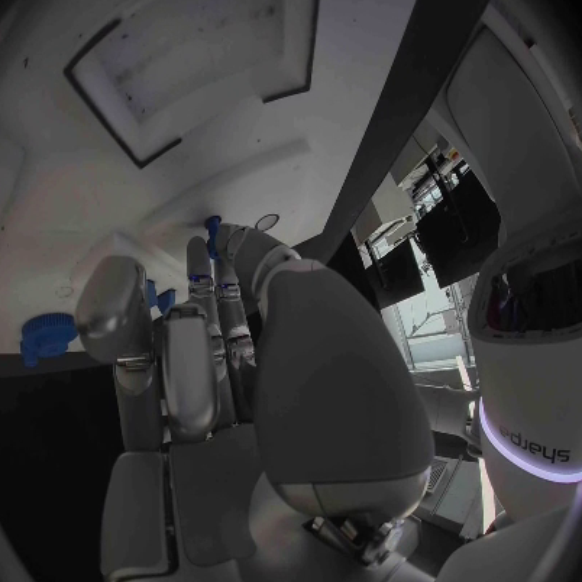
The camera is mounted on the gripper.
| lens-to-spot at pixel <158, 193> distance | 8.3 cm |
| the spot at pixel <355, 241> / the spot at pixel <285, 188> distance | 165.2 cm |
| the spot at pixel <355, 241> distance from viewpoint | 165.9 cm |
| closer to camera (the spot at pixel <338, 149> vs the spot at pixel <369, 104>) | The spot at pixel <369, 104> |
| deeper of the spot at pixel <285, 188> and the spot at pixel <181, 283> | The spot at pixel <181, 283> |
| the spot at pixel <167, 272> depth estimate | 14.6 cm |
| spatial distance the spot at pixel <167, 272> to the spot at pixel <158, 193> | 7.9 cm |
